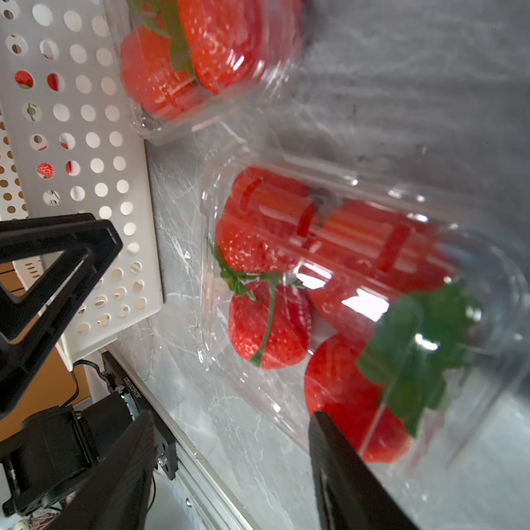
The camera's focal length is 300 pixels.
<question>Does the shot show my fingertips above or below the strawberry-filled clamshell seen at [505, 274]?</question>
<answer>below</answer>
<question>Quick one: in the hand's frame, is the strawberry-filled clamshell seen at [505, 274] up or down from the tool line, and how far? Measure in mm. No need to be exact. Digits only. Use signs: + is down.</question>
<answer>-46</answer>
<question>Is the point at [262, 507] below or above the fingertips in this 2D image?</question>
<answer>below</answer>
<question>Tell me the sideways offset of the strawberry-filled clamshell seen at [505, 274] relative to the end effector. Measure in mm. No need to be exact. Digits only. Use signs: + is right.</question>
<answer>+77</answer>
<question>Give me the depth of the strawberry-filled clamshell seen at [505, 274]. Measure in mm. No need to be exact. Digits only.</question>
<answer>85</answer>
